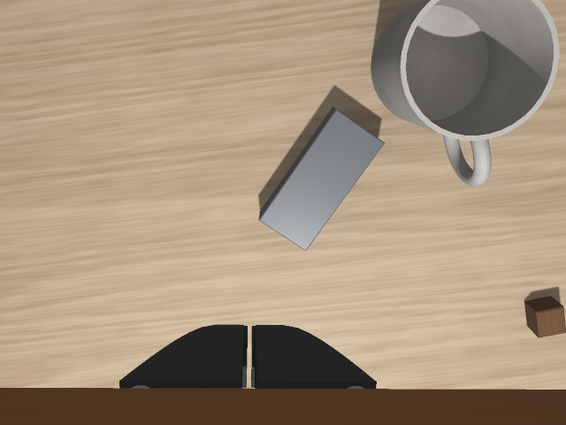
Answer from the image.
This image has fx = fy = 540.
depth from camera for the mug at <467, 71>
39.1 cm
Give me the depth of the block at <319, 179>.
38.6 cm
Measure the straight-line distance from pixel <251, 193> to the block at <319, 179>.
6.0 cm
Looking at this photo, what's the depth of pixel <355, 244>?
42.8 cm
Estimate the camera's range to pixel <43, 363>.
45.3 cm
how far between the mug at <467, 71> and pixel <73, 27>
28.5 cm
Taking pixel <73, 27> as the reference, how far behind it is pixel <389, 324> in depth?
6.0 cm
